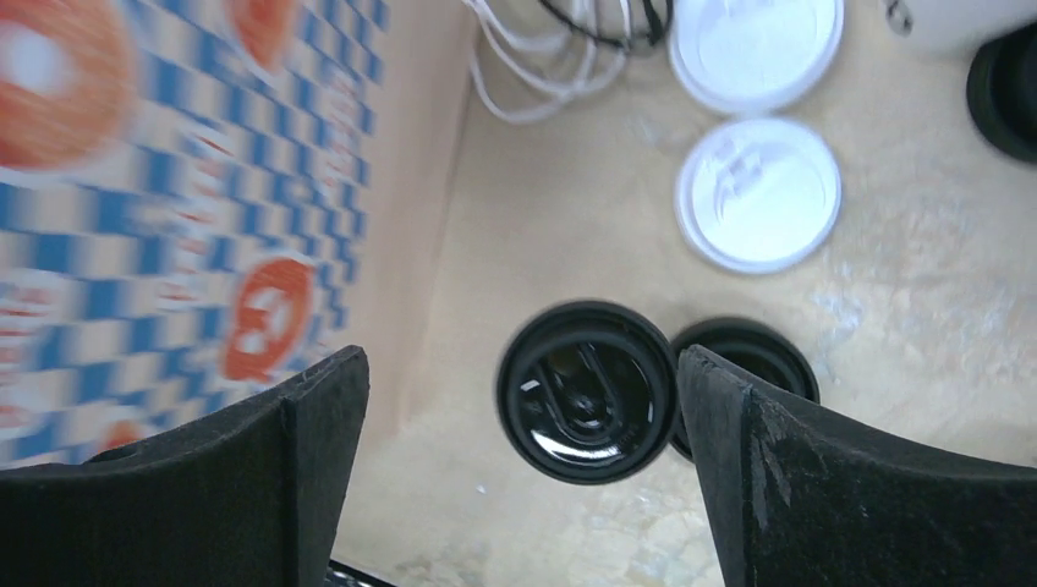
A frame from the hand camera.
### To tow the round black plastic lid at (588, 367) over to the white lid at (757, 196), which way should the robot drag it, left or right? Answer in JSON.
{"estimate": "right"}

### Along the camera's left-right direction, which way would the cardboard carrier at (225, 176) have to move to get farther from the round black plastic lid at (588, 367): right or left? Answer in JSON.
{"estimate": "left"}

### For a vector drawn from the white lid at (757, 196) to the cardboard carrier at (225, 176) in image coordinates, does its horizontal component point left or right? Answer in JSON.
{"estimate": "left"}

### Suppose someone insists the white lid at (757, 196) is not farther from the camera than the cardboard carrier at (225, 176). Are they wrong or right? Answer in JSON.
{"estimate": "wrong"}

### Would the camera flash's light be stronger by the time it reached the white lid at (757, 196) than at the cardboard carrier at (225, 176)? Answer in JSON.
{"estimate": "no"}

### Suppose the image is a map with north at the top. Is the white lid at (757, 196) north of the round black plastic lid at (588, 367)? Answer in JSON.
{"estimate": "yes"}

